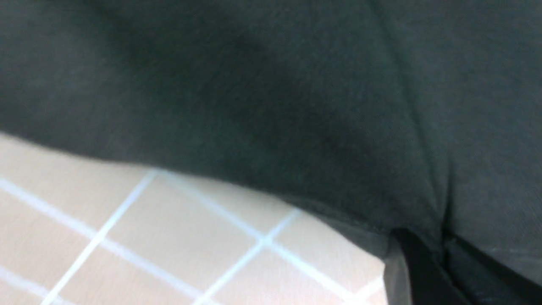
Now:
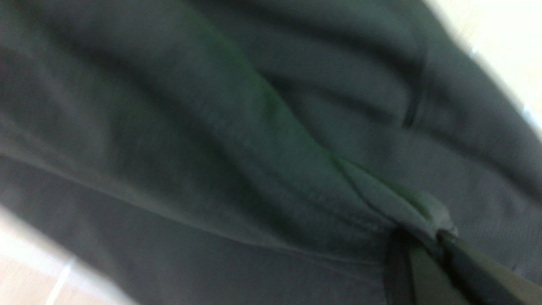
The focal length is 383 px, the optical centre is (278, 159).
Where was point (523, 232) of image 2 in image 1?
out of view
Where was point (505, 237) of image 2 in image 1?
out of view
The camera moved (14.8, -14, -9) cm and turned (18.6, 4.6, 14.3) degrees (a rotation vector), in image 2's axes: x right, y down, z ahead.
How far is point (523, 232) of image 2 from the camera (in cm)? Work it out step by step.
In image 1: out of view, so can't triangulate
Depth by eye ~ 21.1 cm
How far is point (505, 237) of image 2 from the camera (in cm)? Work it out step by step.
In image 1: out of view, so can't triangulate
Depth by eye ~ 21.0 cm
